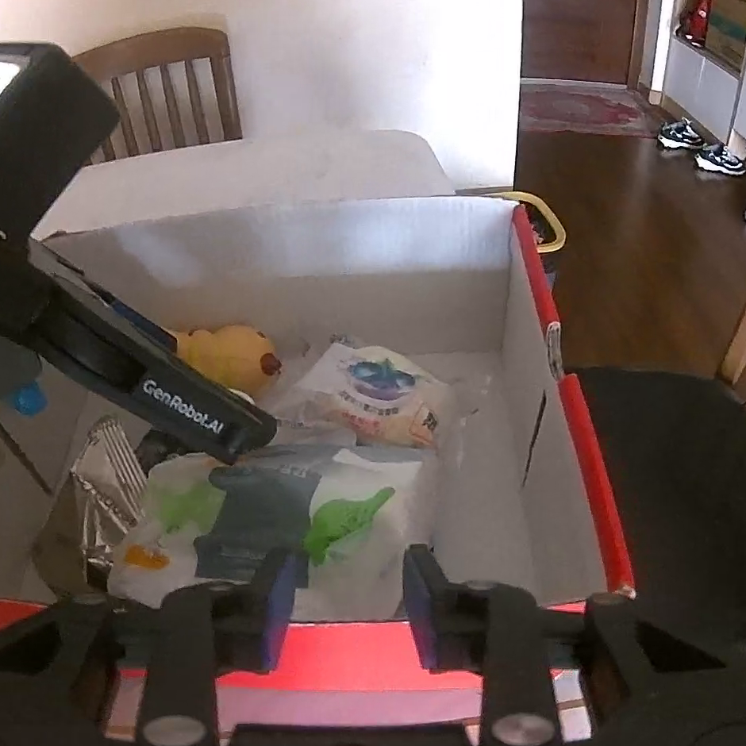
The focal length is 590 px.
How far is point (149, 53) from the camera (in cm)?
96.5
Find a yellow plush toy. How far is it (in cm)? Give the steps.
Position in the image: (234, 355)
Endpoints: (186, 333), (277, 374)
Apparent size = sqrt((277 - 186)^2 + (374 - 333)^2) = 100 px
True size ≈ 5.7 cm
Depth = focal length * true size / apparent size = 590 * 5.7 / 100 = 33.6 cm
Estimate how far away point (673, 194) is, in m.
1.86
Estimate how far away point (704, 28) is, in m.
1.80
